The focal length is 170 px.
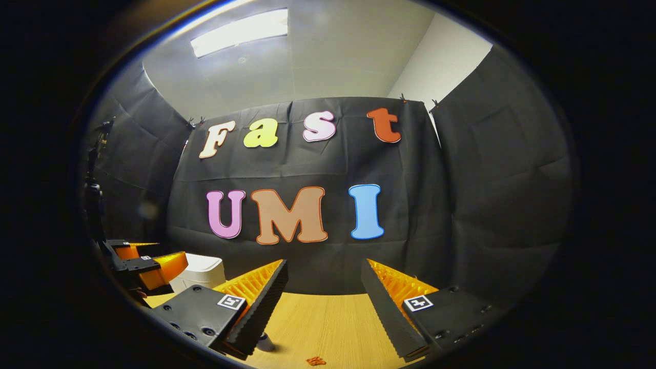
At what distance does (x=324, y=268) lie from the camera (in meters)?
0.735

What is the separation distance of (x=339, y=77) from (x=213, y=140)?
5.588 feet

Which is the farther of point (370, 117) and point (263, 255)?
point (370, 117)

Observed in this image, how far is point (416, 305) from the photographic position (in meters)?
0.064

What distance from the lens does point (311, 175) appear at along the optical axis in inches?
32.37

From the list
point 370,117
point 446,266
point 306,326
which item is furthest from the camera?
point 370,117

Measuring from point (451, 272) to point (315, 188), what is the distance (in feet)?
3.071

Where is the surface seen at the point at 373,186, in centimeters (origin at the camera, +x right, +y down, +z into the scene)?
(24.8, -7.9, 79.3)

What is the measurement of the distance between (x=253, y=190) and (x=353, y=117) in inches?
30.31

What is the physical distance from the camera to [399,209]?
761mm

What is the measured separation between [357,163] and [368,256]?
519 mm

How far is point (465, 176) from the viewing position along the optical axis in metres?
0.662

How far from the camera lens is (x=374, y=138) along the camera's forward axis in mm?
867

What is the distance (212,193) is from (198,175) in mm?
249

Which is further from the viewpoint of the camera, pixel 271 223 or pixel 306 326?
pixel 271 223

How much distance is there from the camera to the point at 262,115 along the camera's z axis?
39.58 inches

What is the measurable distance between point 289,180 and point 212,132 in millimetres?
860

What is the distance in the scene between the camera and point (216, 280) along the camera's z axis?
394mm

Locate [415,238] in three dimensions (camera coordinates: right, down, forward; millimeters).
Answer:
(460, 213, 726)

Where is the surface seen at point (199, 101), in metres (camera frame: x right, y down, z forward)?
(-1.782, -1.609, 1.497)

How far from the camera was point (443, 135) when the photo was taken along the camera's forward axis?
31.52 inches

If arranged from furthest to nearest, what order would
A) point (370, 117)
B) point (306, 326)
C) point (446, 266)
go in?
point (370, 117) > point (446, 266) > point (306, 326)

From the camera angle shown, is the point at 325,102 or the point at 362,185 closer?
the point at 362,185
